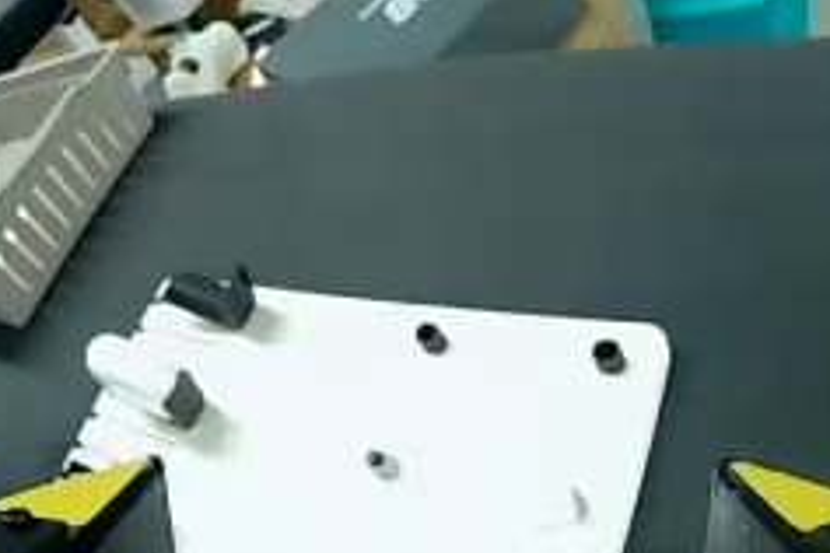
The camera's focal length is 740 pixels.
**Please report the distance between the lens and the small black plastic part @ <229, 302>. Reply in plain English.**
Roughly 35.6cm.

